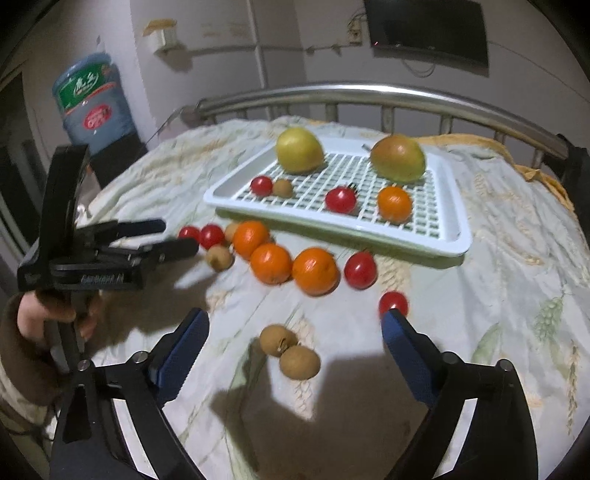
1. Depth to pixel (449,284), please. I need it in cm. No need to be exact.
Approximately 17 centimeters.
2. what is distance of pixel (114,294) to the camera
I need it in cm. No need to be exact.
Approximately 21 centimeters.
3. Which is farther away in this picture, pixel (486,213) or pixel (276,62)?
Pixel (276,62).
4. If you stretched a string from pixel (142,404) straight to pixel (449,284), how long would it be (cm)? No need to be exact.
Approximately 23 centimeters.
5. Using depth, how far is pixel (446,110) from pixel (114,294) (cm)? No need to be exact.
Approximately 66 centimeters.
6. which of pixel (142,404) and pixel (297,289) does the camera see from farther away
Pixel (297,289).
